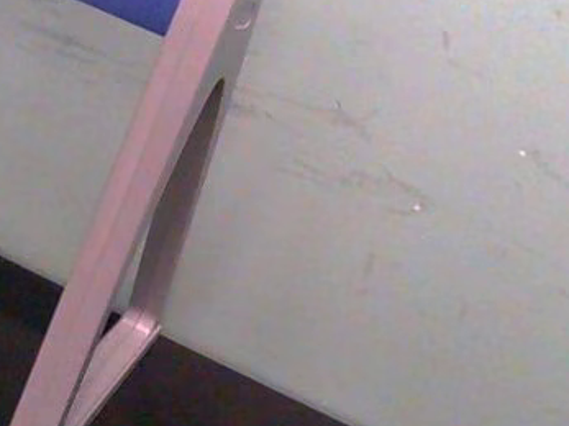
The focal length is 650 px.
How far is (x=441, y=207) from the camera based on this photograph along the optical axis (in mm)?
395

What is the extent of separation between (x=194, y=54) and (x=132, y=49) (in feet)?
0.529

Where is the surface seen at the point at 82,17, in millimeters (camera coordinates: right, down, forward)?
(-126, -122, 399)

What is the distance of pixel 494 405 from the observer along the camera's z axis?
1.373ft

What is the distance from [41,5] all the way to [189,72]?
0.656 feet

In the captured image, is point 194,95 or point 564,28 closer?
point 194,95

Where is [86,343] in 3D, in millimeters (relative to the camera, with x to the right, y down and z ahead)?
(-85, 56, 267)

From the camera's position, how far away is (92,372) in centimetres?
34.6

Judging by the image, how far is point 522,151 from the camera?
1.257ft

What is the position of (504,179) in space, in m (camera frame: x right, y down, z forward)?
(0.123, -0.018, 0.388)

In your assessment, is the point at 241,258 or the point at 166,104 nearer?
the point at 166,104

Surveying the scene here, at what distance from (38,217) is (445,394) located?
297mm

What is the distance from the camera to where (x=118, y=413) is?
34.5cm

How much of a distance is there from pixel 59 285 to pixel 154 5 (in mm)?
245

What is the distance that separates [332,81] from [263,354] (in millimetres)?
181

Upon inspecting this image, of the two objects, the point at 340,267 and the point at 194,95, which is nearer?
the point at 194,95

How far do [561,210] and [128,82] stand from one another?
266mm

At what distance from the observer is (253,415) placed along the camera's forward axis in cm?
39.5

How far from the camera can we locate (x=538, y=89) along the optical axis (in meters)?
0.375

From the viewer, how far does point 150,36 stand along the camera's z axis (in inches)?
15.67

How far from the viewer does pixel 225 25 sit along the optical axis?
0.257 metres
